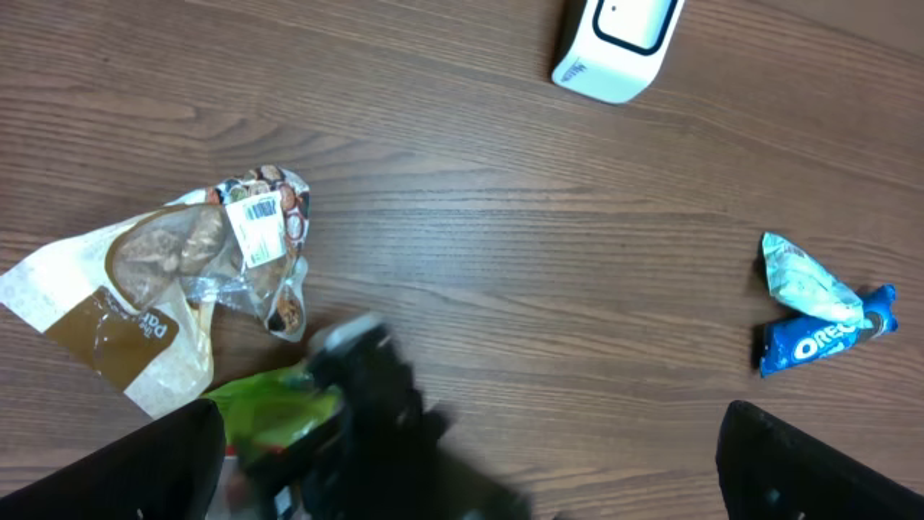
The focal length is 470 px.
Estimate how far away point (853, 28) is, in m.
0.583
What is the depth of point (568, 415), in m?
0.469
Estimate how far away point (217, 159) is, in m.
0.392
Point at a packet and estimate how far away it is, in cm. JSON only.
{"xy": [806, 289], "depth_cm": 50.1}
